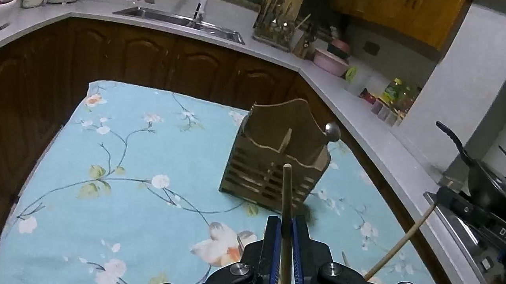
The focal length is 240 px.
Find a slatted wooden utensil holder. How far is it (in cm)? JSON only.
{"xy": [270, 129], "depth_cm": 41.2}
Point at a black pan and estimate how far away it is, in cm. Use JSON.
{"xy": [491, 191], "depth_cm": 51.6}
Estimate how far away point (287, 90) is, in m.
1.451
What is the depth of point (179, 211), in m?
0.338
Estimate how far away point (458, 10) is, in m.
0.709
